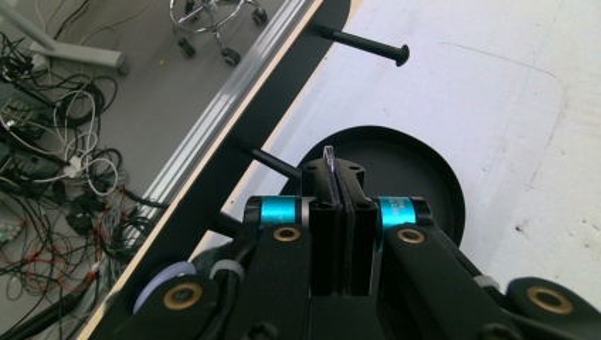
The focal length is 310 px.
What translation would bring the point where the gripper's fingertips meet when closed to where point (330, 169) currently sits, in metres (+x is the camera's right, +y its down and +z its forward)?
(0.002, -0.008, 0.001)

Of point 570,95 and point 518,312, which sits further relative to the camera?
point 570,95

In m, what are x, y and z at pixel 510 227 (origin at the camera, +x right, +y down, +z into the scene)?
(0.185, 0.051, 0.268)

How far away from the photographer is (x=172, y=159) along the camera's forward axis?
1.138 meters

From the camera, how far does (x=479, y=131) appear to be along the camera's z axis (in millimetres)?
302

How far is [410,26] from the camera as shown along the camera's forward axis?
14.08 inches

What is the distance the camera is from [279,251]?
0.067 m

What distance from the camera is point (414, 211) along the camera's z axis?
0.286 feet

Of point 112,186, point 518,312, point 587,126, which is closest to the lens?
point 518,312

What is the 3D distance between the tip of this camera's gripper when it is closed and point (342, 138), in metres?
0.193

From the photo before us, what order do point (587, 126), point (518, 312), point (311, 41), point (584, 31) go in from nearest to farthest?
point (518, 312), point (311, 41), point (587, 126), point (584, 31)

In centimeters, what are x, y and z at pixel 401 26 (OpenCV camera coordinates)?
(11.9, -16.9, 36.0)

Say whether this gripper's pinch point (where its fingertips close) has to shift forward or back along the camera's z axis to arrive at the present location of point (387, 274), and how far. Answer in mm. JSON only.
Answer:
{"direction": "back", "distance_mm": 43}

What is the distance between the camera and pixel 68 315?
39.86 inches

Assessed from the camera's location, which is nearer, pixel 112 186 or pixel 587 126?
pixel 587 126

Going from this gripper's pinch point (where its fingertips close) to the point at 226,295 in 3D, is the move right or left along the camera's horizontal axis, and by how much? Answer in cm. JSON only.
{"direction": "left", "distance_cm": 2.4}

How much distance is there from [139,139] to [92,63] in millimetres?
445

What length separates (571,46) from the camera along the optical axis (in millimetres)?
314

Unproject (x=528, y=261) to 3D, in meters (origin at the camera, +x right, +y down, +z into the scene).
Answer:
(0.192, 0.078, 0.257)

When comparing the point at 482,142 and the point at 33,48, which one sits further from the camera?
the point at 33,48

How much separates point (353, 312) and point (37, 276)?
4.190 ft

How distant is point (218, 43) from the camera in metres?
1.217

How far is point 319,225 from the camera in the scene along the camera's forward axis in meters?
0.083

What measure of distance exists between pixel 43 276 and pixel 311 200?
137.1cm

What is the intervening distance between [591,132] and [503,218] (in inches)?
4.67

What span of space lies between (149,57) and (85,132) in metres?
0.407
